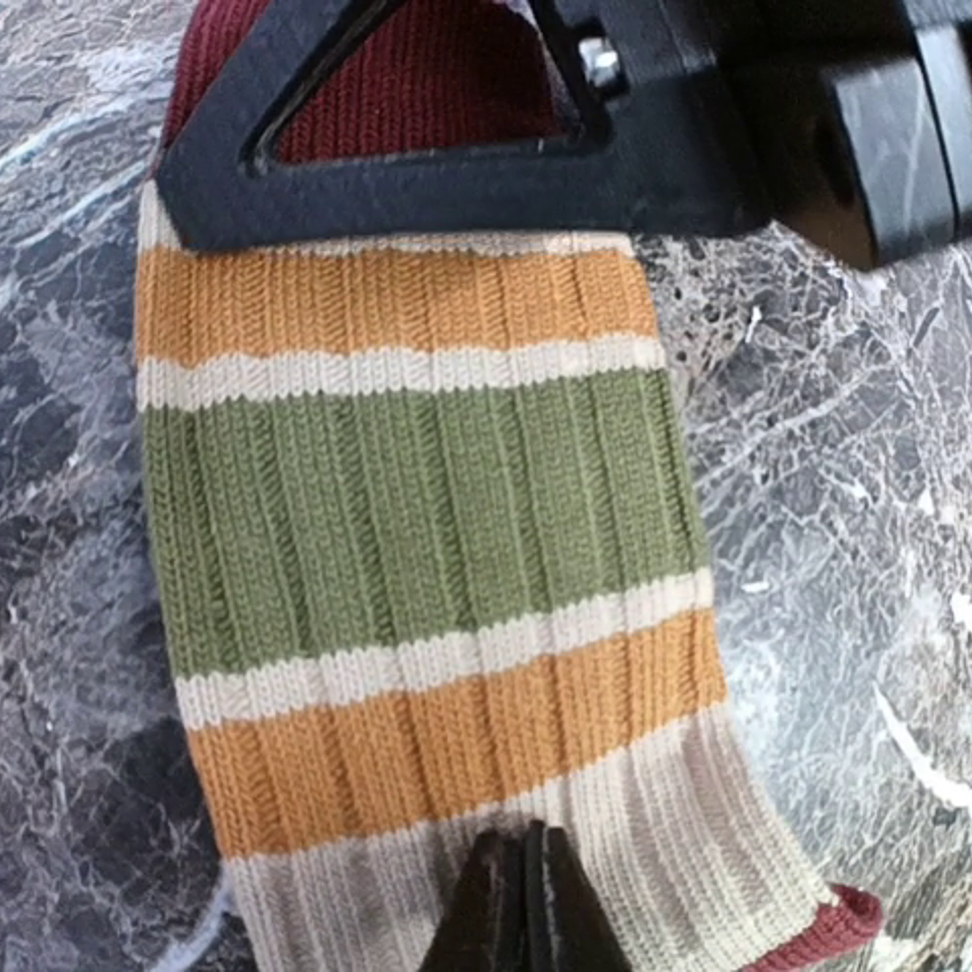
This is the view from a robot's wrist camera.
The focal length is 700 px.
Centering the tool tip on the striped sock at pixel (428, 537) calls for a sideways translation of 13mm to the left.
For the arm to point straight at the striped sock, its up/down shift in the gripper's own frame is 39mm up.
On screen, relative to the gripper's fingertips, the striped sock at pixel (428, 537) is higher.
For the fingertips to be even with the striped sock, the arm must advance 23mm.
